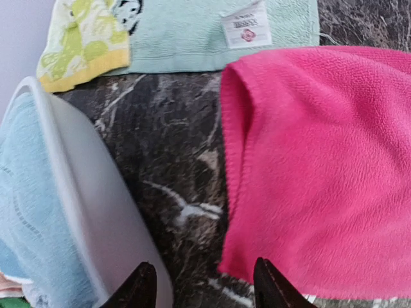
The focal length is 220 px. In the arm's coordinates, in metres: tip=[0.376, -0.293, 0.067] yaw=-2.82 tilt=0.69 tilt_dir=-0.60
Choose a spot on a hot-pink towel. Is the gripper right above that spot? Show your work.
Hot-pink towel: at (321, 166)
Where the gripper would land: (232, 249)
Error right in the image ≈ 0.053 m
Error up in the image ≈ 0.048 m
Image right, in the arm's axes = (cos(yaw), sin(yaw)) = (cos(-2.82), sin(-2.82)) = (-0.949, -0.316)
Image up, in the arm's axes = (-sin(yaw), cos(yaw)) = (0.316, -0.949)
Move = error right × image right + error up × image up = 0.053 × (-0.949, -0.316) + 0.048 × (0.316, -0.949) = (-0.035, -0.062) m
Target = tip + move = (0.376, -0.293) + (-0.035, -0.062) = (0.341, -0.355) m
Length of the move = √((-0.035)² + (-0.062)²) = 0.071 m
Lined up (within 0.02 m)? 0.071 ≥ 0.02, so no
